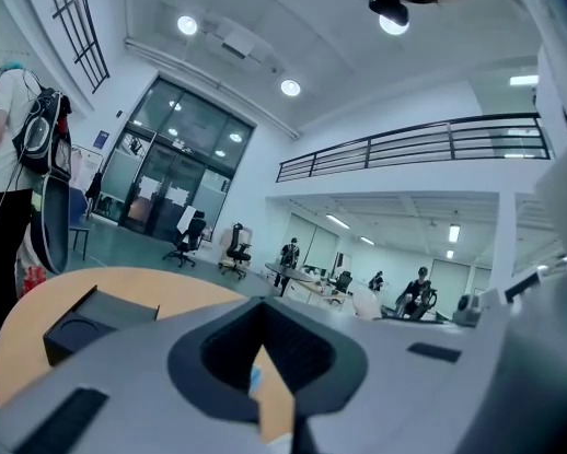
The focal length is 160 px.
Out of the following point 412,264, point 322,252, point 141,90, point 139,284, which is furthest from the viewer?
point 322,252

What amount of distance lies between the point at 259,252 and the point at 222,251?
1307 millimetres

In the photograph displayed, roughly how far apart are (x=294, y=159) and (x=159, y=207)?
4.02m

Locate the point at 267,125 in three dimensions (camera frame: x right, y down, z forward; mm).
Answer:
(-467, -3351, 4840)

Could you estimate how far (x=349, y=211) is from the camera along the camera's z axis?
14.562ft

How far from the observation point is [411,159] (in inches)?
88.23

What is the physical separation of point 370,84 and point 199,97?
4.63 m

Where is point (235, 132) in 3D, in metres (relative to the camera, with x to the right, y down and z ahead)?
(-1.419, -2.894, 4.456)

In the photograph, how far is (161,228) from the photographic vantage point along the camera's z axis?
358.1 cm

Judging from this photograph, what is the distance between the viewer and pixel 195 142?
3819 mm

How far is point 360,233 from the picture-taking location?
5.76m

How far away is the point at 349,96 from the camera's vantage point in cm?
346.4

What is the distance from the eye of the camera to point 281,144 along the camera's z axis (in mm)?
5244

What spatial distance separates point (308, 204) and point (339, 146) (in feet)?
6.75

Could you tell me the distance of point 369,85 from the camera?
299.1cm

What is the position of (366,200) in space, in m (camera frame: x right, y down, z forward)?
(1.818, -0.556, 3.447)

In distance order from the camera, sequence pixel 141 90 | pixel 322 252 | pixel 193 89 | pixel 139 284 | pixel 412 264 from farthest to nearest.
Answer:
1. pixel 322 252
2. pixel 412 264
3. pixel 193 89
4. pixel 141 90
5. pixel 139 284

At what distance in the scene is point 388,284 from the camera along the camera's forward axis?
557.8cm

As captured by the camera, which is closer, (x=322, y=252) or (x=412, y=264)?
(x=412, y=264)

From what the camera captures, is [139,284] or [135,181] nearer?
[139,284]

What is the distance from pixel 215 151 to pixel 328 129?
128.99 inches

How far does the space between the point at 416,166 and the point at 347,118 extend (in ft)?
8.35

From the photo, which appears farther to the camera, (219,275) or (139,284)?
(219,275)
